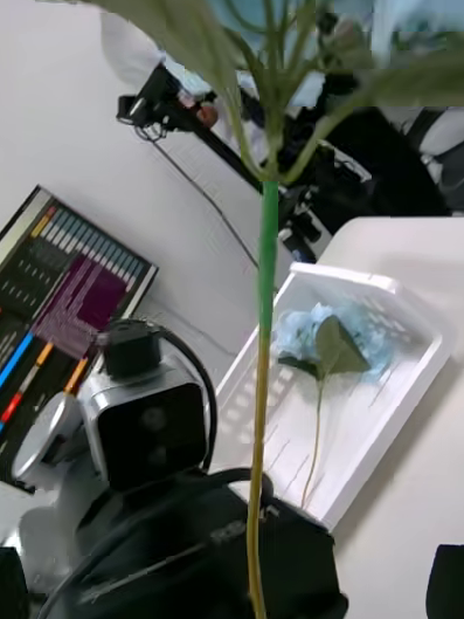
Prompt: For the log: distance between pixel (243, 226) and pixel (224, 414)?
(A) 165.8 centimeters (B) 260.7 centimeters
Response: (A) 165.8 centimeters

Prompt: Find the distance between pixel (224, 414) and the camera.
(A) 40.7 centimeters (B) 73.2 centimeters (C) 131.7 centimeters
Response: (B) 73.2 centimeters

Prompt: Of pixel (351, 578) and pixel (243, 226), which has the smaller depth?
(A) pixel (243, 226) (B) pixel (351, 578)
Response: (B) pixel (351, 578)

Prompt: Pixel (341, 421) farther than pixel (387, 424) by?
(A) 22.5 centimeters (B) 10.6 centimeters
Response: (B) 10.6 centimeters

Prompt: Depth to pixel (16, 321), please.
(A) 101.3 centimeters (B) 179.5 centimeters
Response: (B) 179.5 centimeters

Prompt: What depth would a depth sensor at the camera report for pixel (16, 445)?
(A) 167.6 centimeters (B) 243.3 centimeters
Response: (A) 167.6 centimeters

